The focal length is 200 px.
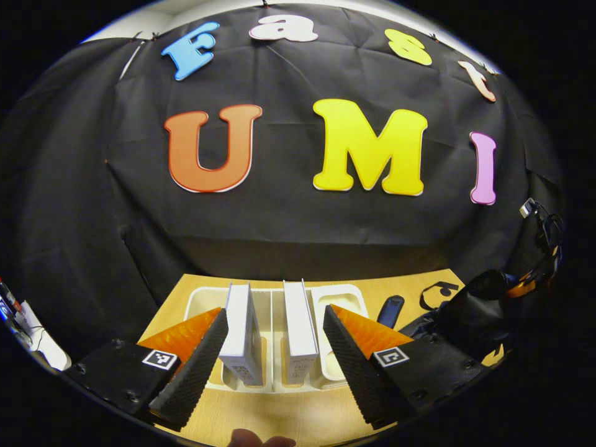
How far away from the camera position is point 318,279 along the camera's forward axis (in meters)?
0.657

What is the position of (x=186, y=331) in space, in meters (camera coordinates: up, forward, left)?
(-0.079, 0.092, 0.069)

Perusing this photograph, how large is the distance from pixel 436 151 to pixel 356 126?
0.266 metres

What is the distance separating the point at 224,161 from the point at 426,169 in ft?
1.886

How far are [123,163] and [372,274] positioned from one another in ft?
3.240

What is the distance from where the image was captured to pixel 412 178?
1.577 ft

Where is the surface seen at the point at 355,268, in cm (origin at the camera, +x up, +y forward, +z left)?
(-17.1, 63.2, -19.7)

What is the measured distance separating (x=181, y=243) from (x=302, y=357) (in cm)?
57.9

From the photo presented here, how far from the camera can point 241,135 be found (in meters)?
0.451

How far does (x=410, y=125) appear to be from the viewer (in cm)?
41.4

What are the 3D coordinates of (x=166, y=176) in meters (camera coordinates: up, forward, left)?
(0.166, 0.486, 0.398)

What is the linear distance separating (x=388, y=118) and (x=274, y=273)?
0.642 metres

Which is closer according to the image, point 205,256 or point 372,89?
point 372,89

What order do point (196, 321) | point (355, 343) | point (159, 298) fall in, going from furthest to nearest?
point (159, 298)
point (196, 321)
point (355, 343)

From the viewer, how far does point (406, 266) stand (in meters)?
0.641

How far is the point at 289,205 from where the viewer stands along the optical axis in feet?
1.723

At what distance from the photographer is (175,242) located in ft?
1.898

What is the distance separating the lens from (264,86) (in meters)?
0.402

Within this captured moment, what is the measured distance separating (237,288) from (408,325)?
18.73 inches

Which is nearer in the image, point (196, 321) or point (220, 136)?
point (196, 321)

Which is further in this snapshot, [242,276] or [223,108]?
[242,276]

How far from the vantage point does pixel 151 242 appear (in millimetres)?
580

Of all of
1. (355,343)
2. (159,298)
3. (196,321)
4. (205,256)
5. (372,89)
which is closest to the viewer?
(355,343)
